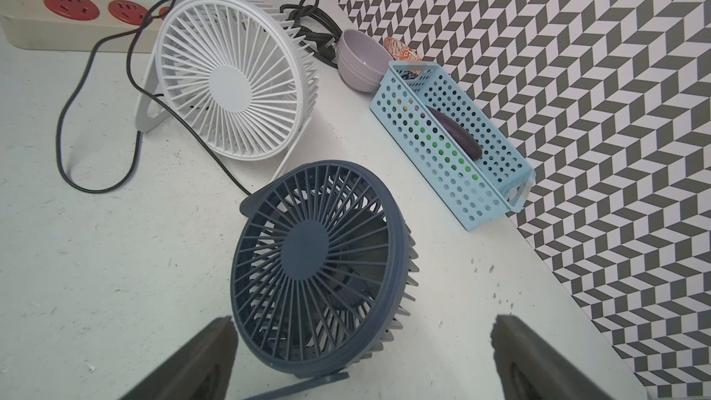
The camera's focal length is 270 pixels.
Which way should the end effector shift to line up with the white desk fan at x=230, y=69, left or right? left
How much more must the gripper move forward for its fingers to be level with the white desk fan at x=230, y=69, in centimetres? 17.1 centimetres
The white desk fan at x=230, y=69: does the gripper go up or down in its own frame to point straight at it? up
